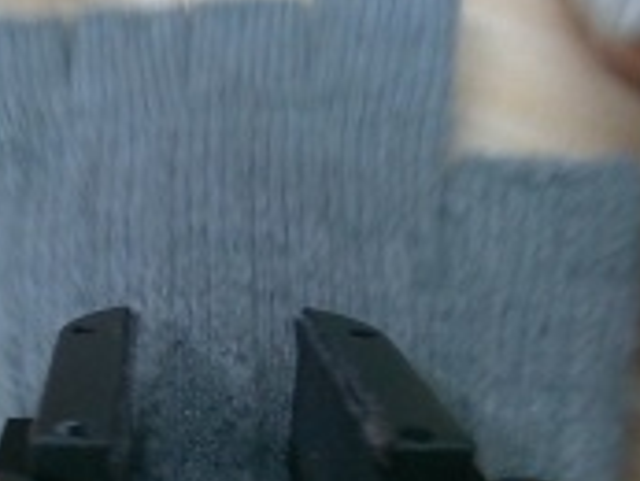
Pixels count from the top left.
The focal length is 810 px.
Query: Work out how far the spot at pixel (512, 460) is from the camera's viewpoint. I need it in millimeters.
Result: 113 millimeters
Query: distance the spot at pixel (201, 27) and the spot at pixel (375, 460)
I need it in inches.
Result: 3.9 inches
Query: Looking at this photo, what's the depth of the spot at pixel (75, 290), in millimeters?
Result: 121 millimeters
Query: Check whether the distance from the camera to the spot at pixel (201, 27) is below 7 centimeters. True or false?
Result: false
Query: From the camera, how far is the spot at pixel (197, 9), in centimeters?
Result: 15.1 centimeters
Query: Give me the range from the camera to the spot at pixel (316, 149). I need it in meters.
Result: 0.136 meters
